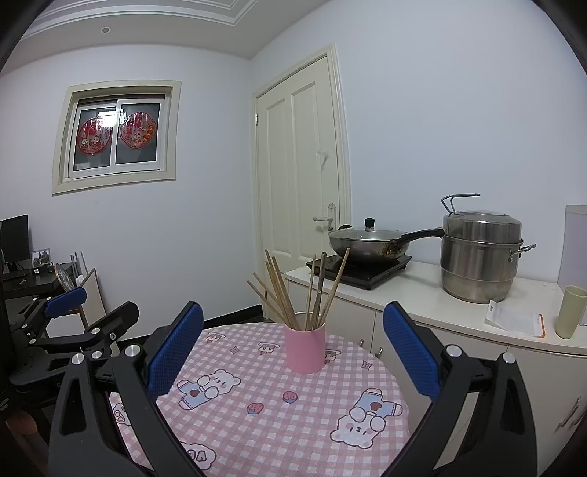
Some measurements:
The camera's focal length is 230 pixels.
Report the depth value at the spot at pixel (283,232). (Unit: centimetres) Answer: About 165.8cm from the camera.
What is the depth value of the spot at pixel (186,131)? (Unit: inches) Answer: The camera is 58.6in from the spot at pixel (186,131).
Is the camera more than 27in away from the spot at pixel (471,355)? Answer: no
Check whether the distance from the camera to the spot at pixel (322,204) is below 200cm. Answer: yes
